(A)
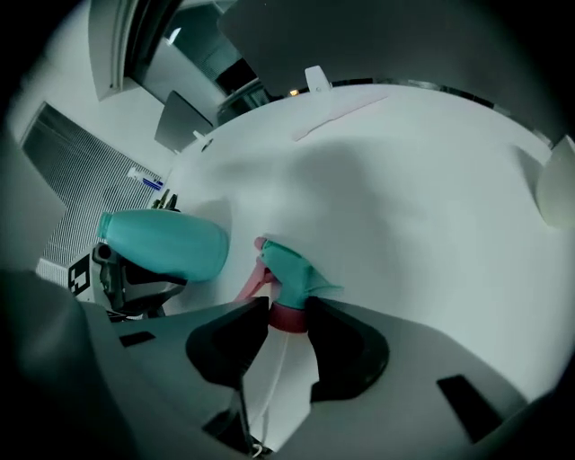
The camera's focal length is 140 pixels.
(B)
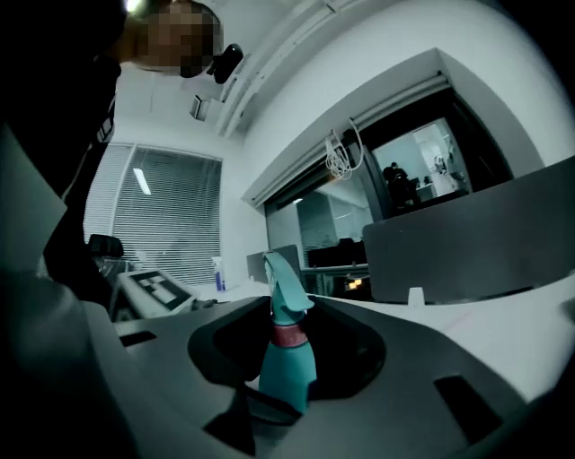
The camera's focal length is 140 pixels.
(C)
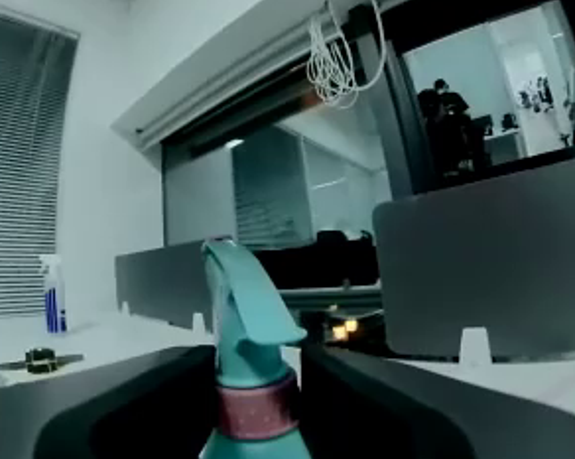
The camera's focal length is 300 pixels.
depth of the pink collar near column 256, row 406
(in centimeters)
8.8
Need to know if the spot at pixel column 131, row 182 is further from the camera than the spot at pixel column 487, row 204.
Yes
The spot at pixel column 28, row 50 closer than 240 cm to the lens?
Yes
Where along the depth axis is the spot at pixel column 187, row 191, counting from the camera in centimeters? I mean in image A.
33.9
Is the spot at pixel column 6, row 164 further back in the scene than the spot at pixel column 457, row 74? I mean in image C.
Yes
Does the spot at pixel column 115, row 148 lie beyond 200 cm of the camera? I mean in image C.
No
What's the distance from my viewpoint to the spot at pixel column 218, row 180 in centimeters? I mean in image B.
156.1
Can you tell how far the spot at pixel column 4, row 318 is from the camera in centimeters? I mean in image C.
98.5
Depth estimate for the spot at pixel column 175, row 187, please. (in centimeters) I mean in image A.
44.3
